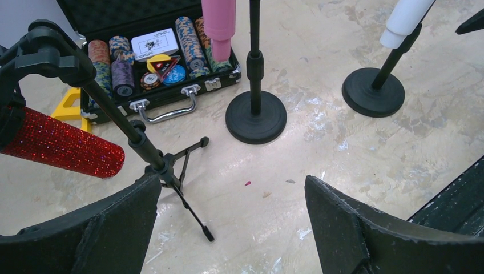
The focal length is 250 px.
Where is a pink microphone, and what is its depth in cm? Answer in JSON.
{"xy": [214, 15], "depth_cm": 22.9}
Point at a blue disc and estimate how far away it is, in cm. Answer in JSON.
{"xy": [177, 75], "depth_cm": 48.4}
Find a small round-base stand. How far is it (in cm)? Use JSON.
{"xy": [374, 91], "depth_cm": 44.5}
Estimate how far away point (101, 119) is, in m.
0.444
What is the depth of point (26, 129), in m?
0.175
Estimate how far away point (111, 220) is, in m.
0.091
